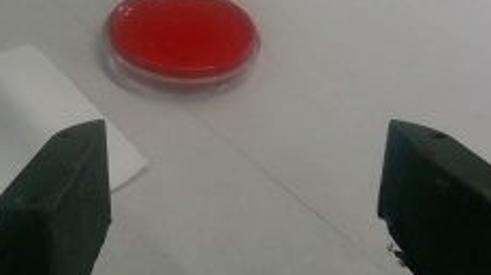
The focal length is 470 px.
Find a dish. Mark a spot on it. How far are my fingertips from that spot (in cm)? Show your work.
Where the fingertips would meet: pixel (240, 154), depth ~ 11.2 cm
Dish: pixel (180, 35), depth ~ 23.4 cm
Ahead = object depth - fingertip depth = 23.4 - 11.2 = 12.2 cm
Right of the fingertips ~ -2.1 cm
Down from the fingertips ~ -5.3 cm
Distance = sqrt(ahead**2 + right**2 + down**2) = sqrt(12.2**2 + (-2.1)**2 + (-5.3)**2) = 13.5 cm
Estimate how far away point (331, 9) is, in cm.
29.2
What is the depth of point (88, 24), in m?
0.256
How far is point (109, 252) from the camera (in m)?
0.160
